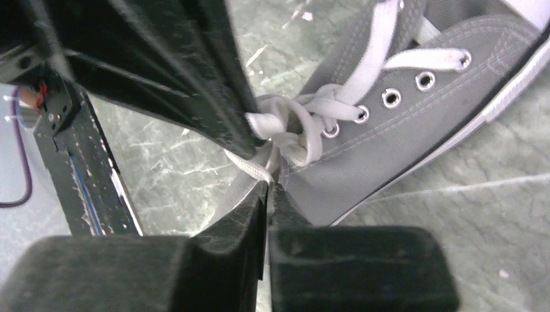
(1) Relative to the gripper, how far over to the left or right is the shoe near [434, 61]? Reply in plain English.
Solution: Probably 7.4 centimetres to the right.
(2) What's the approach distance from the fingertips to the shoe? Reply in plain English.
Solution: About 2.9 centimetres along the axis.
